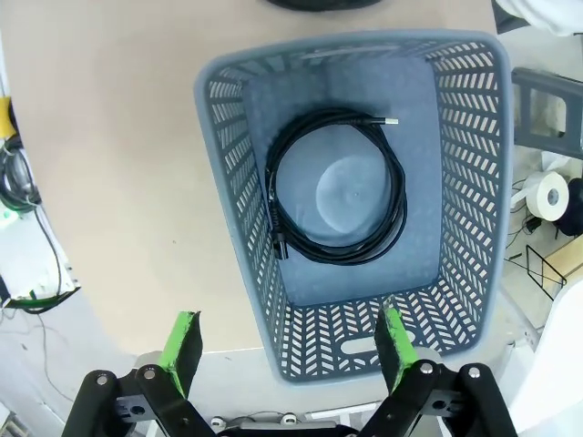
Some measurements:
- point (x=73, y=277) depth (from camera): 58.1 centimetres.
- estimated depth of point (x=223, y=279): 40.4 centimetres.
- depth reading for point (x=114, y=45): 28.3 centimetres.
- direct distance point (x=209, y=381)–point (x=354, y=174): 163.6 centimetres.
